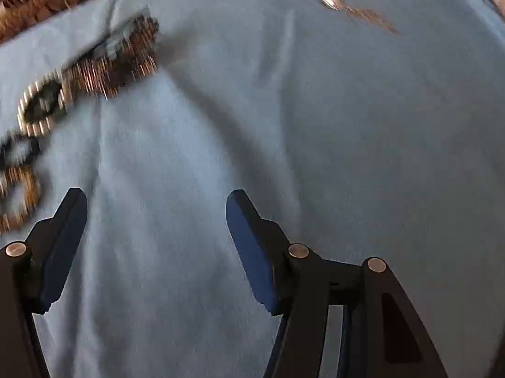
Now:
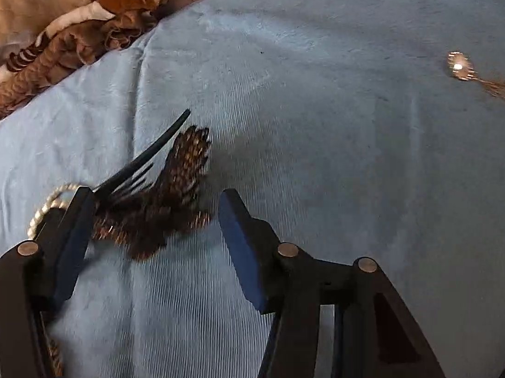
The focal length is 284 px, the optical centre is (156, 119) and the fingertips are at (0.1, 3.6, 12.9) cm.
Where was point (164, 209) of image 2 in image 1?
[129, 57]
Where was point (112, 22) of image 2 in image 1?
out of view
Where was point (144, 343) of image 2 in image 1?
[108, 151]
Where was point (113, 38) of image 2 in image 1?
out of view
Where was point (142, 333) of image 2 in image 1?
[107, 145]
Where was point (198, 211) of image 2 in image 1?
[149, 64]
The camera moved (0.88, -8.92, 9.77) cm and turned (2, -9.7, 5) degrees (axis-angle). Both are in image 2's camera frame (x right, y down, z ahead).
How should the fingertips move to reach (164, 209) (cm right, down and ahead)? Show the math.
In image 1: (129, 57)
Lens distortion: small
Corrected for the turn = (129, 57) rotated by (-2, 9.7, -5) degrees = (172, 68)
Parallax in y = 68 - 209 = -141 px
Pixels from centre = 68 - 119 = -51 px
Depth = (focal length * move down - pixels from centre * move ahead) / parallax = (284 * (-8.92) - (-51) * 9.77) / (-141) = (-2533.28 - (-498.27)) / (-141) = -2035.01 / (-141) = 14.4 cm
Right of the camera ≈ 0.5 cm
Down from the camera ≈ 4.7 cm
Offset = (right, down, depth) - fingertips = (0.5, 4.7, 14.4) - (0.1, 3.6, 12.9) = (0.4, 1.1, 1.5) cm
Between the fingers? maybe
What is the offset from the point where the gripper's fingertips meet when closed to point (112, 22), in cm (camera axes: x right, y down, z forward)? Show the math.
In image 1: out of view, so can't triangulate
Estimated depth ≈ 33.8 cm
Right of the camera ≈ -5.5 cm
Down from the camera ≈ -12.2 cm
Offset = (right, down, depth) - fingertips = (-5.5, -12.2, 33.8) - (0.1, 3.6, 12.9) = (-5.6, -15.8, 20.9) cm
Between the fingers? no
